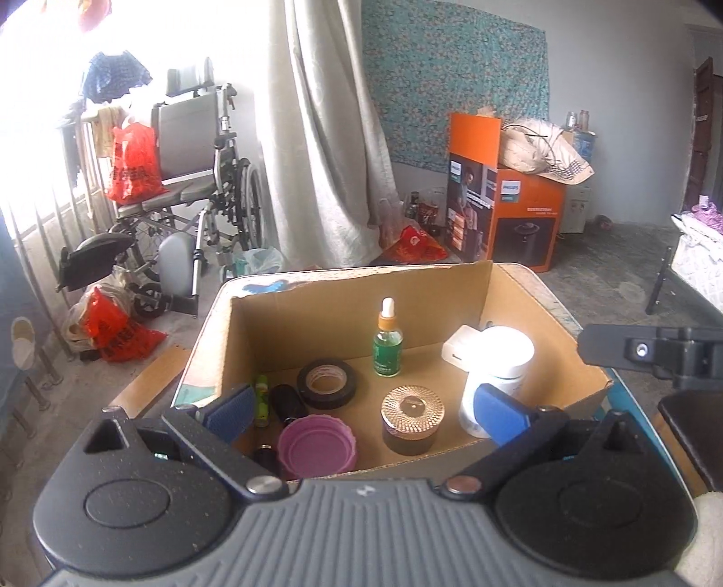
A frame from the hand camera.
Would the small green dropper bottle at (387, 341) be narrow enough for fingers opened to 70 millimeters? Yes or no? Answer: Yes.
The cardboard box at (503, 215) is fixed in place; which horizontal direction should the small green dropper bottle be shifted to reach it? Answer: right
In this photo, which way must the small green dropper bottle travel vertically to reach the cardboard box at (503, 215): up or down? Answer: up
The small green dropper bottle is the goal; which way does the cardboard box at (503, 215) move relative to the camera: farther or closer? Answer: closer
